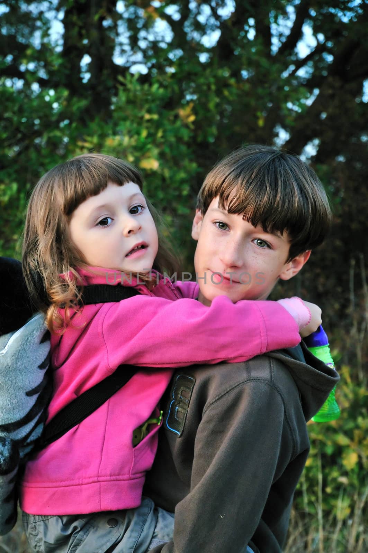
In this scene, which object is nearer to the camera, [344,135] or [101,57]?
[101,57]

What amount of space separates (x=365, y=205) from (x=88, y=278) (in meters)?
4.72

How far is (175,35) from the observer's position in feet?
16.0

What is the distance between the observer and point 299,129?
5.80 metres

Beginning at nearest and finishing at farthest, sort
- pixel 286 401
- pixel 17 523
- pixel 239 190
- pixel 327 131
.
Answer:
pixel 286 401, pixel 239 190, pixel 17 523, pixel 327 131

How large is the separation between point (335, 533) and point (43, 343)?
299 cm

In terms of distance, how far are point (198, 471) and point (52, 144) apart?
3.56 metres

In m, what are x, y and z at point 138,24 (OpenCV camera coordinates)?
(-0.43, -2.37, 4.92)

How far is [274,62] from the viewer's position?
17.4ft

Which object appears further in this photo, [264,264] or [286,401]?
[264,264]

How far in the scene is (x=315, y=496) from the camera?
402 cm

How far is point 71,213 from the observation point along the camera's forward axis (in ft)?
6.24

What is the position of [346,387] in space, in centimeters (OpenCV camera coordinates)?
(137, 94, 441)

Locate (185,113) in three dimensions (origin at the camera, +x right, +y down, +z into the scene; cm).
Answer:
(1, -138, 441)

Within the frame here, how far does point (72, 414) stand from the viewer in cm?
170

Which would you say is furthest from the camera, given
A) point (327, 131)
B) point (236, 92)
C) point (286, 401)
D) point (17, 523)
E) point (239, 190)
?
point (327, 131)

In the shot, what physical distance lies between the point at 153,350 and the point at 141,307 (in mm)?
150

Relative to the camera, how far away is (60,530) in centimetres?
165

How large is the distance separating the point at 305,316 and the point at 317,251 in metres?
4.34

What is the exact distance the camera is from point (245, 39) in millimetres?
4984

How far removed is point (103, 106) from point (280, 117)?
183 cm

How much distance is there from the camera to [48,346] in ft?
5.74
